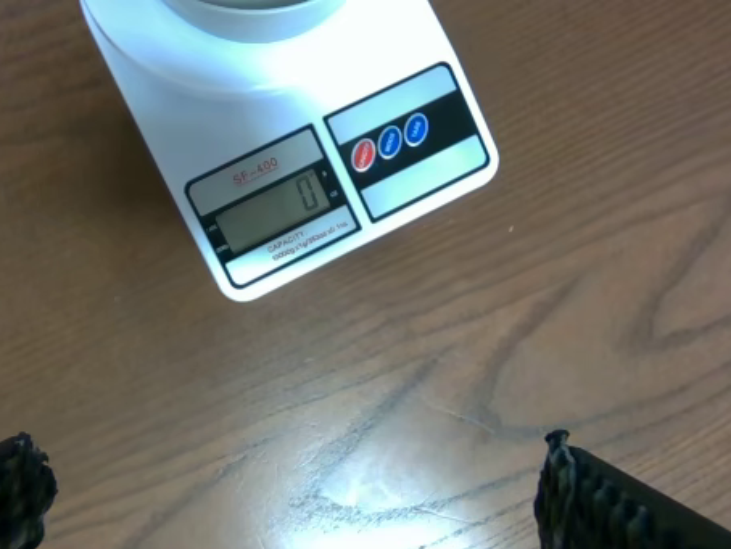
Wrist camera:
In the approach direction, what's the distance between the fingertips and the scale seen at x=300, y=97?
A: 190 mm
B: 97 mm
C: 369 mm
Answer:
A: 190 mm
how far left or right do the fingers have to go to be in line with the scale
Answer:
right: 1 mm
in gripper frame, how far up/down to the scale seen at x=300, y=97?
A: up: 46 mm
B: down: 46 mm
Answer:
A: up: 46 mm
